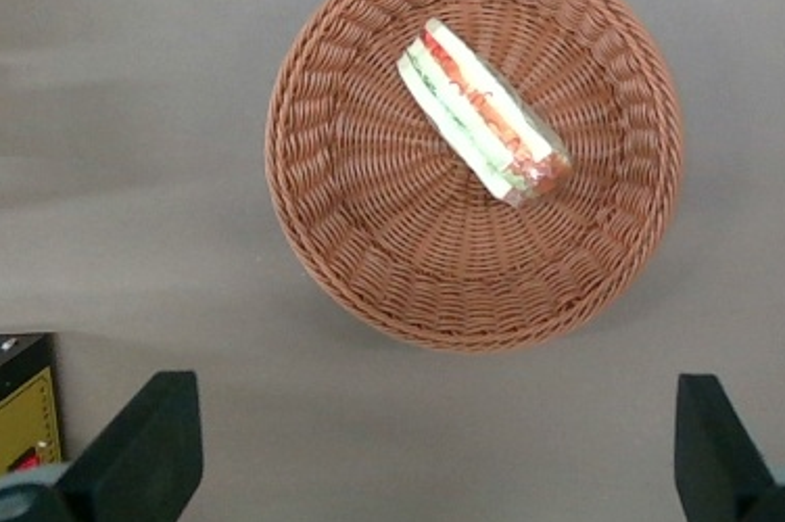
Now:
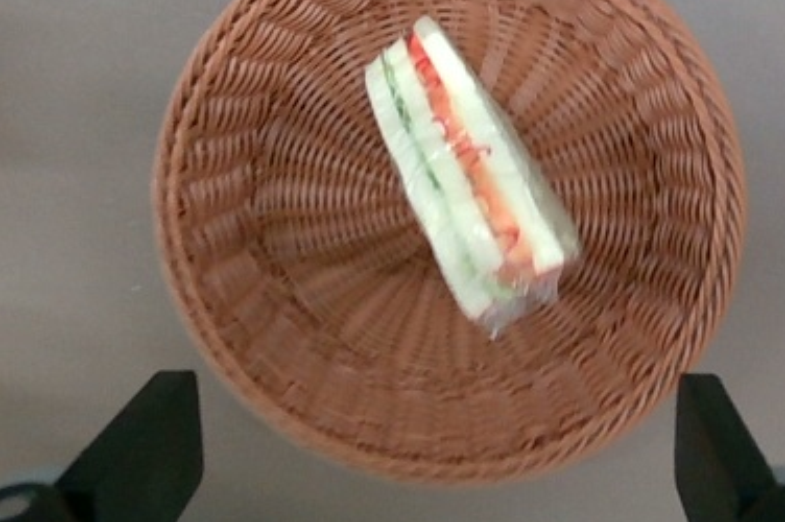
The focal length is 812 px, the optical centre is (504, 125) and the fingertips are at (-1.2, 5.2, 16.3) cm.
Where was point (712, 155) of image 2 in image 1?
[648, 74]
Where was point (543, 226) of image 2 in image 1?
[536, 132]
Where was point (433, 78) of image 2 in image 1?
[445, 57]
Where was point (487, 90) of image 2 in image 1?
[484, 59]
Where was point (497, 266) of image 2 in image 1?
[510, 162]
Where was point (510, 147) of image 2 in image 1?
[505, 90]
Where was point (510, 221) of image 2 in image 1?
[513, 133]
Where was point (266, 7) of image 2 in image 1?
[323, 31]
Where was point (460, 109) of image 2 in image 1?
[467, 71]
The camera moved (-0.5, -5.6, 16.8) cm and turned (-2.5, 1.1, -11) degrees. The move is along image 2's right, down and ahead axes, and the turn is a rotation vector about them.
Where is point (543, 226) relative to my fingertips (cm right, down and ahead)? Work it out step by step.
Same point in image 1: (536, 132)
Lens distortion: small
Corrected for the turn = (536, 132) rotated by (2.5, -1.1, 11) degrees = (522, 101)
Parallax in y = 101 − 226 = -125 px
Pixels from centre = 101 − 125 = -24 px
Depth = (focal length × move down − pixels from centre × move ahead) / parallax = (812 × (-5.6) − (-24) × 16.8) / (-125) = (-4547.2 − (-403.2)) / (-125) = -4144 / (-125) = 33.2 cm
Right of the camera = (x − centre x) × depth / focal length = (543 − 504) × 33.2 / 812 = 1.6 cm
Down from the camera = (y − centre y) × depth / focal length = (226 − 125) × 33.2 / 812 = 4.1 cm
From the fingertips = (right, down, depth) − fingertips = (1.6, 4.1, 33.2) − (-1.2, 5.2, 16.3) = (2.8, -1.1, 16.9) cm
Between the fingers? no
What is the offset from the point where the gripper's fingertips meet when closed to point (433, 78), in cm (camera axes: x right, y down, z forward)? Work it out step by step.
Same point in image 1: (445, 57)
Lens distortion: small
Corrected for the turn = (445, 57) rotated by (2.5, -1.1, 11) degrees = (447, 10)
Parallax in y = 10 − 78 = -68 px
Pixels from centre = 10 − 125 = -115 px
Depth = (focal length × move down − pixels from centre × move ahead) / parallax = (812 × (-5.6) − (-115) × 16.8) / (-68) = (-4547.2 − (-1932)) / (-68) = -2615.2 / (-68) = 38.5 cm
Right of the camera = (x − centre x) × depth / focal length = (433 − 504) × 38.5 / 812 = -3.4 cm
Down from the camera = (y − centre y) × depth / focal length = (78 − 125) × 38.5 / 812 = -2.2 cm
From the fingertips = (right, down, depth) − fingertips = (-3.4, -2.2, 38.5) − (-1.2, 5.2, 16.3) = (-2.2, -7.4, 22.2) cm
Between the fingers? no
